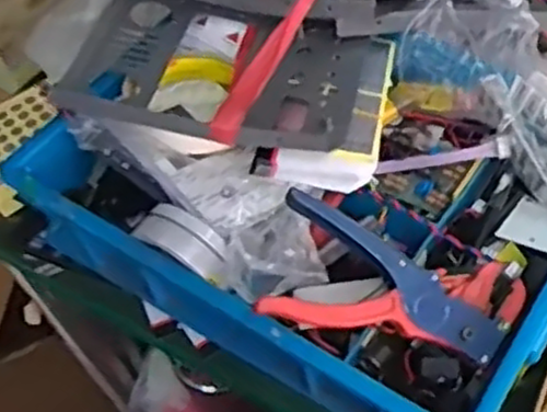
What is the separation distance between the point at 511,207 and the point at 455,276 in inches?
3.49

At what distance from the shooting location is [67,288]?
2.159 ft

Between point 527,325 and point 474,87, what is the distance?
0.640 feet

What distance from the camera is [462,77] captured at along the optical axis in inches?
23.07

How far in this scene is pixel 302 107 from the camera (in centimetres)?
56.4

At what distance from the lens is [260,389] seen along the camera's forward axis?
56.6 cm

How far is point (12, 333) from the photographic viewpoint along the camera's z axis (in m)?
1.098

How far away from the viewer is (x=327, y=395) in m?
0.531

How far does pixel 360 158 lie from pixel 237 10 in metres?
0.186

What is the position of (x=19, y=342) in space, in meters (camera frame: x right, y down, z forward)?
(-0.320, 0.179, 1.068)

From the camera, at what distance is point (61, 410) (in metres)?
1.293

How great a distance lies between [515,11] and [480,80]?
0.075 m

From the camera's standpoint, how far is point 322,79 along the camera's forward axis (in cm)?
58.8

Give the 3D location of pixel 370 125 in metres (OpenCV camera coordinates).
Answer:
(0.070, -0.057, 0.561)

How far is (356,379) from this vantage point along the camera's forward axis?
1.525 ft

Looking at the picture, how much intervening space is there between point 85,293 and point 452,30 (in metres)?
0.356

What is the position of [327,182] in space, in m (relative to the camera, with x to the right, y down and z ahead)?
(0.038, -0.016, 0.543)

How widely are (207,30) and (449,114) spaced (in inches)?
7.94
